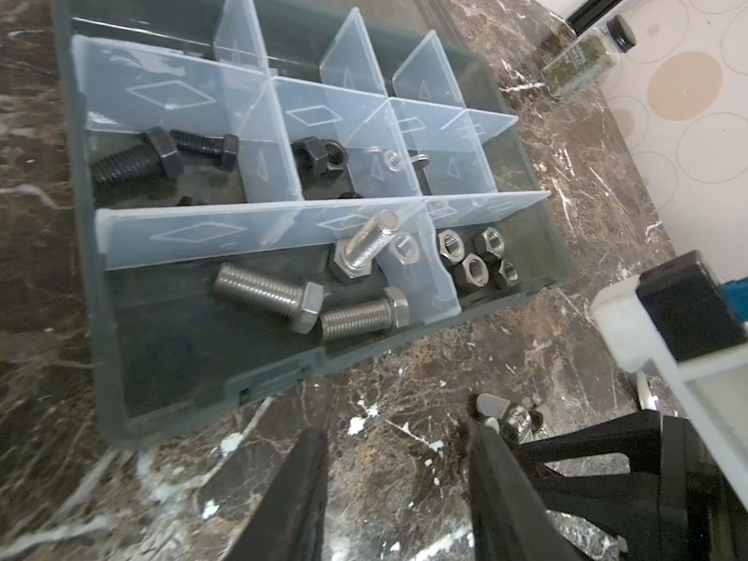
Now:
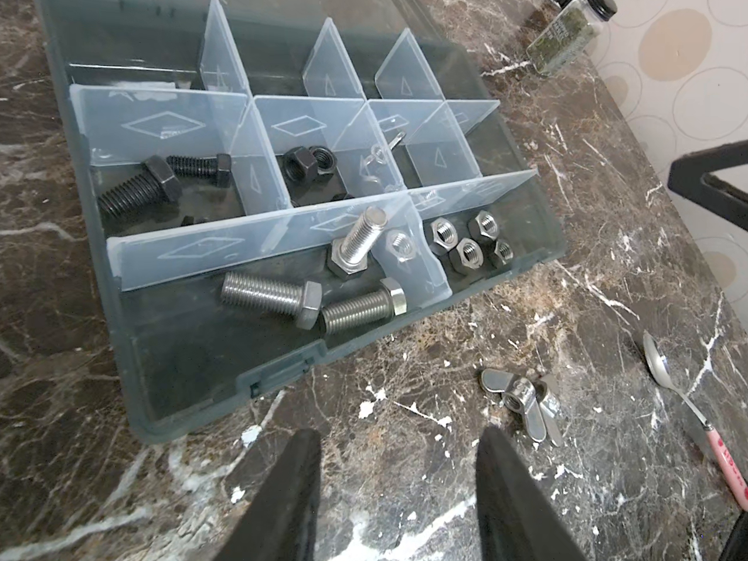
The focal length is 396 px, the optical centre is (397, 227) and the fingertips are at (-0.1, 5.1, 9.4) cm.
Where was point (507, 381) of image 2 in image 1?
[503, 408]
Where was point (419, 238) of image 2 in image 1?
[431, 248]
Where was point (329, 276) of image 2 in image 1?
[330, 279]
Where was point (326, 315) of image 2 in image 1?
[324, 320]
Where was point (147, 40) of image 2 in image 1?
[160, 3]
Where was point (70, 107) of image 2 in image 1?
[71, 61]
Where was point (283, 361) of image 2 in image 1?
[278, 367]
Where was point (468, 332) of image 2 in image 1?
[466, 352]
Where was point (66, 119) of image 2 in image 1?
[64, 75]
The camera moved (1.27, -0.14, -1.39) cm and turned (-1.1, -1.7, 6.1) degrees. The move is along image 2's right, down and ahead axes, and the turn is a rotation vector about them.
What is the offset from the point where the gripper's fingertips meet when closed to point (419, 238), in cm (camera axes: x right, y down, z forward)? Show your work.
Match in image 1: (431, 248)
Lens distortion: small
Without the rotation = (431, 248) rotated by (1.1, 1.7, -6.1) degrees = (444, 236)
Parallax in x = 444 - 419 = 25 px
Pixels from centre = 444 - 397 = 47 px
Depth = (focal length * move right - pixels from centre * move ahead) / parallax = (396 * 1.27 - 47 * (-1.39)) / 25 = (502.92 - (-65.33)) / 25 = 568.25 / 25 = 22.7 cm
Right of the camera = (x - centre x) * depth / focal length = (419 - 397) * 22.7 / 396 = 1.3 cm
Down from the camera = (y - centre y) * depth / focal length = (238 - 227) * 22.7 / 396 = 0.6 cm
Offset = (right, down, depth) - fingertips = (1.3, 0.6, 22.7) - (-0.1, 5.1, 9.4) = (1.4, -4.5, 13.3) cm
Between the fingers? no
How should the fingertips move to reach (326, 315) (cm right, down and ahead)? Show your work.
Match in image 1: (324, 320)
Lens distortion: small
Without the rotation = (324, 320) rotated by (1.1, 1.7, -6.1) degrees = (346, 318)
Parallax in x = 346 - 326 = 20 px
Pixels from centre = 346 - 397 = -51 px
Depth = (focal length * move right - pixels from centre * move ahead) / parallax = (396 * 1.27 - (-51) * (-1.39)) / 20 = (502.92 - 70.89) / 20 = 432.03 / 20 = 21.6 cm
Right of the camera ≈ -3.9 cm
Down from the camera ≈ 4.5 cm
Offset = (right, down, depth) - fingertips = (-3.9, 4.5, 21.6) - (-0.1, 5.1, 9.4) = (-3.8, -0.6, 12.2) cm
Between the fingers? no
